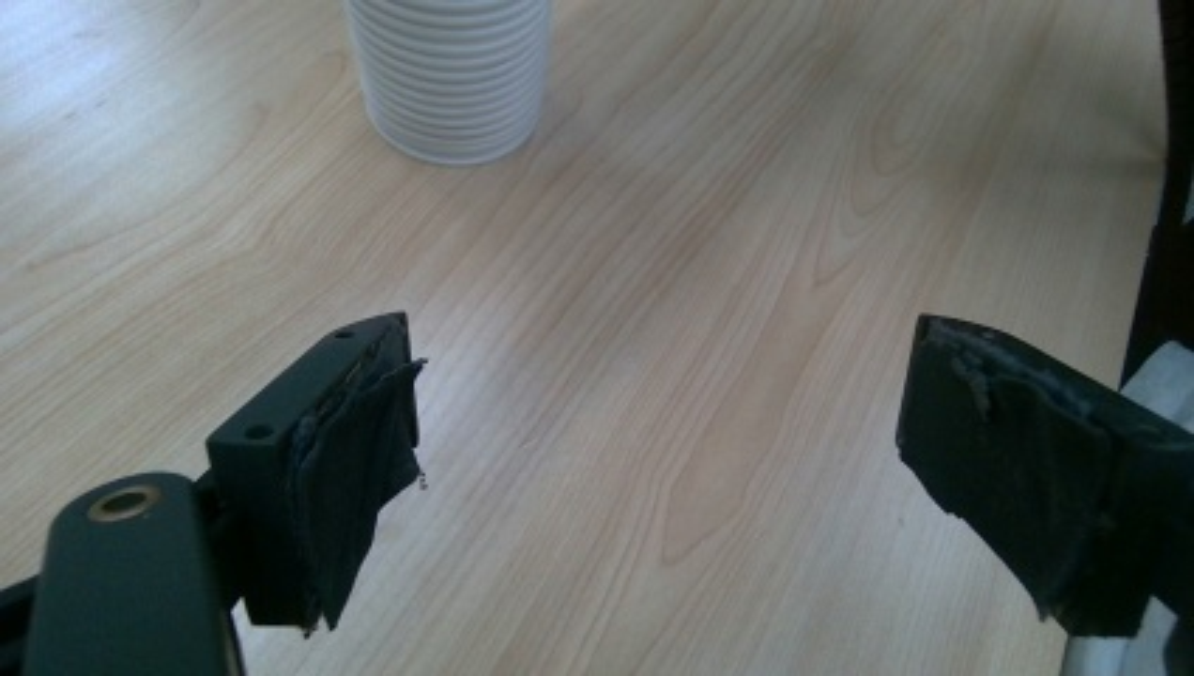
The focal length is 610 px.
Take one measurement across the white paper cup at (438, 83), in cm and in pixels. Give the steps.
True size ≈ 6.6 cm
Opposite edges: (361, 83), (542, 83)
Size in pixels = 542 − 361 = 181 px
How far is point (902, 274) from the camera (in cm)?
25.5
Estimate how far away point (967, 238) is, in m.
0.271
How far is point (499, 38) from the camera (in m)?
0.197
